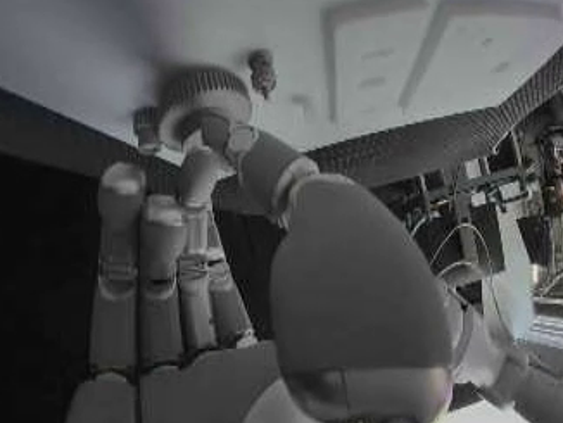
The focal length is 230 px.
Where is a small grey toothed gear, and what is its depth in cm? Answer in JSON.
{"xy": [196, 90], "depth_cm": 11.4}
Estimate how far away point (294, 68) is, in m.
0.13
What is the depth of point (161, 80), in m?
0.12
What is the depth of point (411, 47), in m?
0.11
